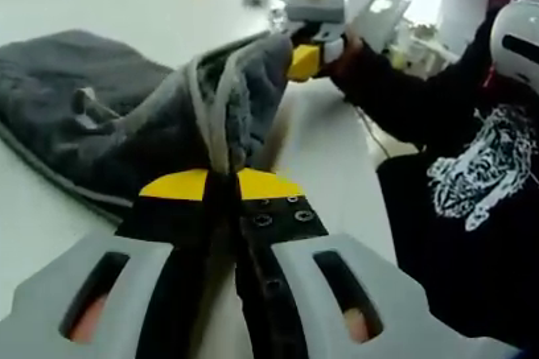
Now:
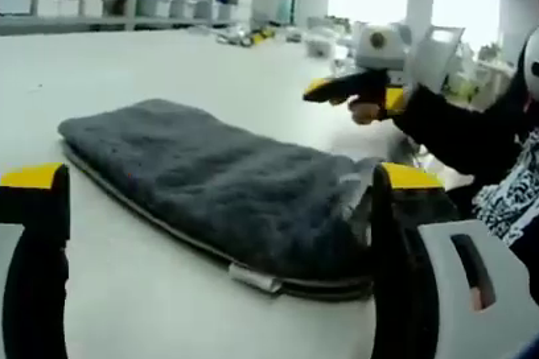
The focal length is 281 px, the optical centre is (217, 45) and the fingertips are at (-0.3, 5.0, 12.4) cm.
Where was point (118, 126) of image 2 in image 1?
[27, 58]
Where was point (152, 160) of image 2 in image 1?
[59, 100]
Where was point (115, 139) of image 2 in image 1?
[19, 73]
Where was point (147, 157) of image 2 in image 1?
[53, 96]
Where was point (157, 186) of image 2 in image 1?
[59, 132]
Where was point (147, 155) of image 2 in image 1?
[54, 93]
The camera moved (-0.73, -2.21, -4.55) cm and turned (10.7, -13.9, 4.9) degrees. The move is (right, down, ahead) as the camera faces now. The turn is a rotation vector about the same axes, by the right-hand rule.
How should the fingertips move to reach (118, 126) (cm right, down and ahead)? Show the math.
Same point in image 1: (27, 58)
Lens distortion: too large to triangulate
Depth ≈ 29.7 cm
Right of the camera ≈ -11.3 cm
Down from the camera ≈ 9.2 cm
Offset = (right, down, depth) − fingertips = (-11.3, 9.2, 29.7) − (-0.3, 5.0, 12.4) = (-11.0, 4.2, 17.3) cm
Would closing now pinch that exact spot? no
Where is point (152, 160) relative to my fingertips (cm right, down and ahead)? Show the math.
Same point in image 1: (59, 100)
Lens distortion: too large to triangulate
Depth ≈ 23.7 cm
Right of the camera ≈ -6.0 cm
Down from the camera ≈ 10.5 cm
Offset = (right, down, depth) − fingertips = (-6.0, 10.5, 23.7) − (-0.3, 5.0, 12.4) = (-5.7, 5.5, 11.3) cm
Would closing now pinch that exact spot? no
